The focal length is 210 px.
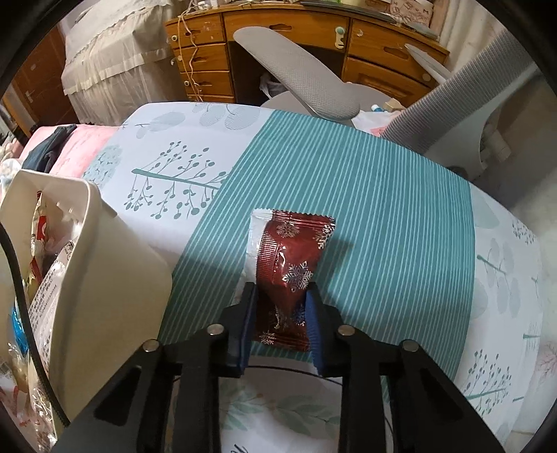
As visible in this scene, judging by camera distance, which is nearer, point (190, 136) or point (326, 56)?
point (190, 136)

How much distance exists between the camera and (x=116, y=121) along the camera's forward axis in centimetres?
109.3

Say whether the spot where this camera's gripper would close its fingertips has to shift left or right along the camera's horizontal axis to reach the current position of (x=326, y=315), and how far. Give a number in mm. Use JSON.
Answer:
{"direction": "right", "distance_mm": 22}

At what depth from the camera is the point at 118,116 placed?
105.7 cm

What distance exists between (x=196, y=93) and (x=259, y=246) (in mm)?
1208

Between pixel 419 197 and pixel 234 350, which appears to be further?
pixel 419 197

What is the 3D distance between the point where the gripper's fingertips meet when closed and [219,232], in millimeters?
57

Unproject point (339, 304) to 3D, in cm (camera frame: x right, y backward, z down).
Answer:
(3.9, -12.5, 4.3)

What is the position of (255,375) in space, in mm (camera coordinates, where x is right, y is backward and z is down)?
(-13, -109, 84)

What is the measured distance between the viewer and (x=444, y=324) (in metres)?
0.114

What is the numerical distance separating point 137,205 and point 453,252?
0.277 meters

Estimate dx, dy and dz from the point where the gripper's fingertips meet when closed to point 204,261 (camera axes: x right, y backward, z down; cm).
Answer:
(-4.9, -0.7, -1.8)

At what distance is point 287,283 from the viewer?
113 millimetres

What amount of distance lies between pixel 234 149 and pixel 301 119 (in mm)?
75

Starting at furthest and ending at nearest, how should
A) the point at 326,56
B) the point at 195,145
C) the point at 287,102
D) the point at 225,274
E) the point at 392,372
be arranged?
the point at 326,56
the point at 287,102
the point at 195,145
the point at 225,274
the point at 392,372

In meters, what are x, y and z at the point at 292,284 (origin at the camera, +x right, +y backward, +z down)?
(0.008, -0.112, 0.026)

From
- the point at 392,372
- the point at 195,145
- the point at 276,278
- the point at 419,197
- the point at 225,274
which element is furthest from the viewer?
the point at 195,145

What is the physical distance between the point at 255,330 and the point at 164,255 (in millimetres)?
84

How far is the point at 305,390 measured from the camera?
105mm

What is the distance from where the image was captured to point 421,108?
0.530 feet

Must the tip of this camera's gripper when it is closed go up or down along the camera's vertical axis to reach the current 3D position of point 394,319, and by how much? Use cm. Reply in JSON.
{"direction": "down", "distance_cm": 2.1}

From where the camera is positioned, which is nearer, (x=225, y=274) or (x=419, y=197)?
(x=225, y=274)

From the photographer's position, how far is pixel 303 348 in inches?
4.43

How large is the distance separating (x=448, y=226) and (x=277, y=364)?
0.176m

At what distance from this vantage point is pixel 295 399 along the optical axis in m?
0.103

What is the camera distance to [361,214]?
0.489ft

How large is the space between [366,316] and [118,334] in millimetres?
139
